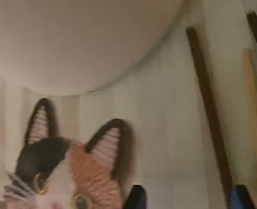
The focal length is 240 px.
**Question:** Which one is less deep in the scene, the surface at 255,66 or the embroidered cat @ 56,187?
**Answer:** surface at 255,66

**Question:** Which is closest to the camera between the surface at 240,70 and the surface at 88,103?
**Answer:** surface at 240,70

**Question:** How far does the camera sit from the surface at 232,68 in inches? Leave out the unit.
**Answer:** 5.5

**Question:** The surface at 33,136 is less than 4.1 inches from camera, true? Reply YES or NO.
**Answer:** NO

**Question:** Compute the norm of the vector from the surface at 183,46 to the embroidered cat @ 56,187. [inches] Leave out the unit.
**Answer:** 5.3

